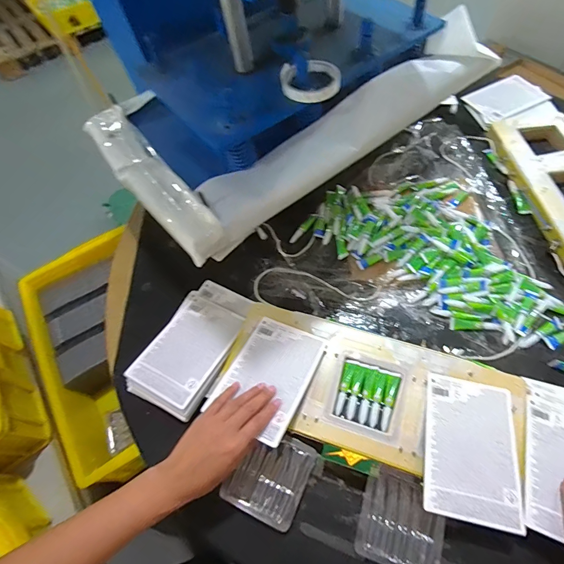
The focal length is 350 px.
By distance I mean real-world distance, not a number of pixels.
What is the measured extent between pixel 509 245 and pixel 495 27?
2.225 metres

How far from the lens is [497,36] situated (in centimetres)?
204.1

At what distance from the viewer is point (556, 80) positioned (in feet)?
5.909

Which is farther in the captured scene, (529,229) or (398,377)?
(529,229)

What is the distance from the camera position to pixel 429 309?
587mm

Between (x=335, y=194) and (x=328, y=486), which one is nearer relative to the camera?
(x=328, y=486)

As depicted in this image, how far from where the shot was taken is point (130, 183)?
23.72 inches

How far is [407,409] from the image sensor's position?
49.0 cm

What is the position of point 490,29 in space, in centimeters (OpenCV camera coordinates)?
(128.5, -155.0, 201.7)

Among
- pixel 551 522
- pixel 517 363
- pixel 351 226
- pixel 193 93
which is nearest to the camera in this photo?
pixel 551 522

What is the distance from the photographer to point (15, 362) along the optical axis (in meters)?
0.804

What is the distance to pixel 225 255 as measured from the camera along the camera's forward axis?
0.693 metres

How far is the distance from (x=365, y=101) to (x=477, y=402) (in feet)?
1.628

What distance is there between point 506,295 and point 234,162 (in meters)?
0.497

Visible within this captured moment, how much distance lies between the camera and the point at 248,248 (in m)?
0.695

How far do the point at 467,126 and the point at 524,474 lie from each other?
28.92 inches

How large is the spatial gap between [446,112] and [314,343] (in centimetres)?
67.2

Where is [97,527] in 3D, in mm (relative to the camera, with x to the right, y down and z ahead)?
(-180, 242, 378)

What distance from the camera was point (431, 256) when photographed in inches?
24.00

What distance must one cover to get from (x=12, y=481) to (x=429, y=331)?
80.7 centimetres

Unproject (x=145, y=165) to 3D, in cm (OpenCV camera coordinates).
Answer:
(-21.8, -19.0, 59.2)

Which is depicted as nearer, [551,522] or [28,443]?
[551,522]

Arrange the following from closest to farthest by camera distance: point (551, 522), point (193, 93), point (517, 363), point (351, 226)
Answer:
point (551, 522)
point (517, 363)
point (193, 93)
point (351, 226)
